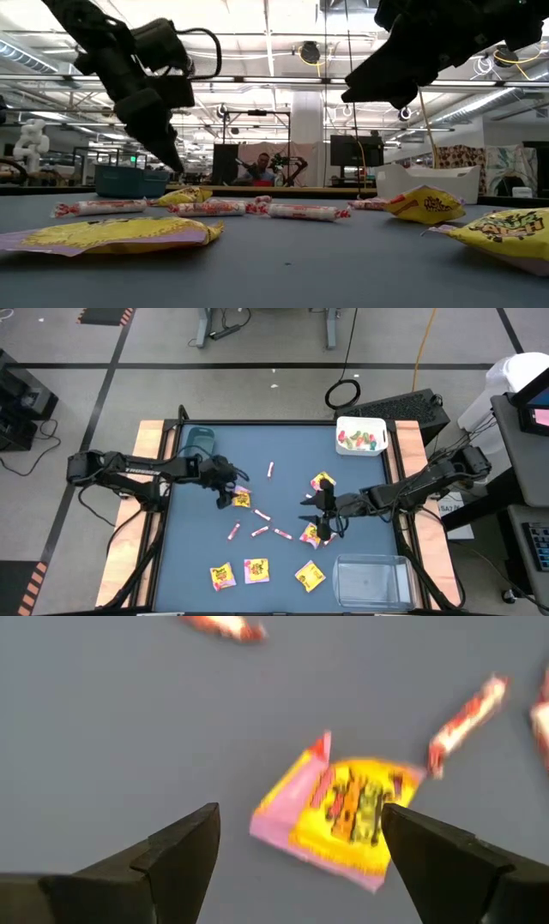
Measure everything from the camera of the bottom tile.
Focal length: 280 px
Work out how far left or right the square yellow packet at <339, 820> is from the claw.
Right by 2.2cm.

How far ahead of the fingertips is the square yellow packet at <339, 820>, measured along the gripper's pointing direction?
About 2.9cm.

